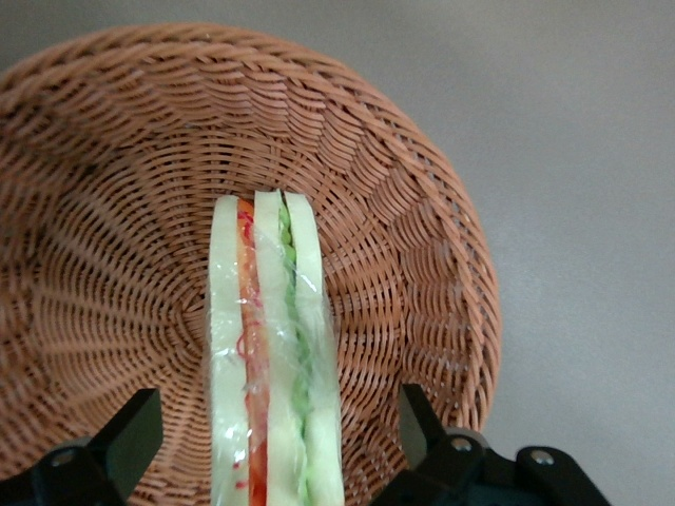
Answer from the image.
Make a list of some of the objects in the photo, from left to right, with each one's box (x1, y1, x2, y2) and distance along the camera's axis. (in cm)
- brown wicker basket: [0, 24, 501, 505]; 21.9 cm
- wrapped sandwich: [207, 192, 344, 506]; 14.7 cm

